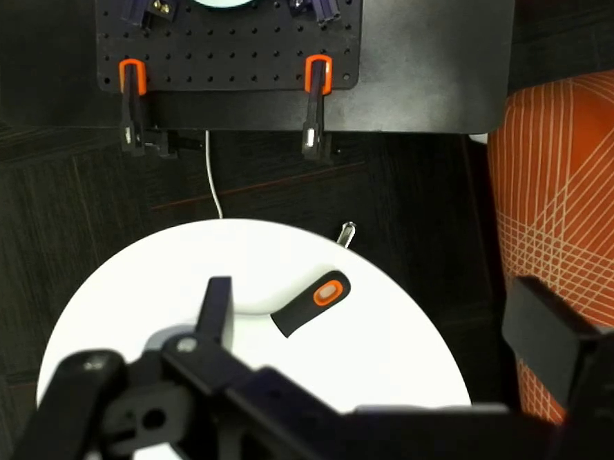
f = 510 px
Input: Report the depth value at the black brush handle at (310, 305).
[1] 60.3 centimetres
[2] 85.9 centimetres
Output: 1
Input: Please report how much more distance separates the camera from the spot at pixel (574, 123) than from the table at (123, 298).
[1] 9.6 centimetres
[2] 4.4 centimetres
[3] 20.5 centimetres
[4] 2.1 centimetres
Output: 3
Input: the depth at the spot at pixel (403, 322)?
[1] 62.8 centimetres
[2] 21.6 centimetres
[3] 36.8 centimetres
[4] 107.1 centimetres
Output: 1
Input: How much distance separates the camera from the spot at pixel (568, 430)?
[1] 8.2 centimetres
[2] 4.2 centimetres
Output: 1
Input: How long would a straight line from the black brush handle at (310, 305) to the spot at pixel (568, 430) be?
[1] 86.8 centimetres
[2] 52.6 centimetres
Output: 2
Input: From the camera, how far is the spot at pixel (398, 294)?
[1] 62.5 centimetres
[2] 24.9 centimetres
[3] 99.0 centimetres
[4] 39.4 centimetres
Output: 1
Input: Straight-line distance, the spot at pixel (30, 112) to the table at (123, 298)?
[1] 16.0 centimetres
[2] 48.5 centimetres
[3] 27.8 centimetres
Output: 3
Input: Of the spot at pixel (560, 70) and the spot at pixel (30, 112), which is a longer way from the camera?
[1] the spot at pixel (560, 70)
[2] the spot at pixel (30, 112)
Output: 1
